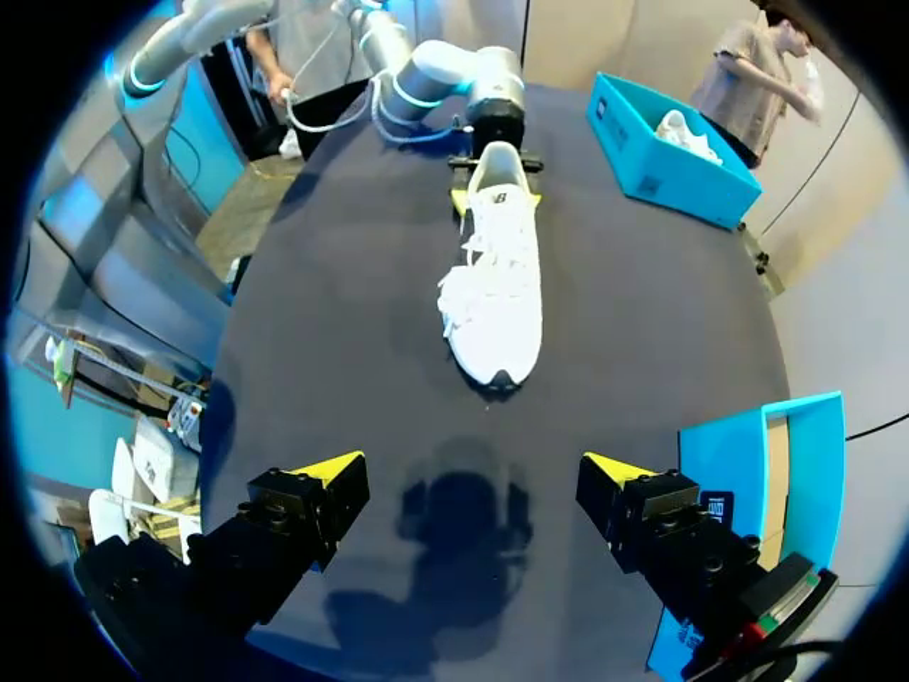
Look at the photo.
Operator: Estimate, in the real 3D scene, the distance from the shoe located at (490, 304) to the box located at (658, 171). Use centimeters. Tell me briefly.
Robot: Somewhere around 40.4 centimetres.
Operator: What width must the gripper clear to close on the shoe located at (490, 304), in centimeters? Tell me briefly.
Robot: Roughly 9.2 centimetres.
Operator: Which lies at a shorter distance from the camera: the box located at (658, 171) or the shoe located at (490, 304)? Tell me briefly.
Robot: The shoe is nearer.
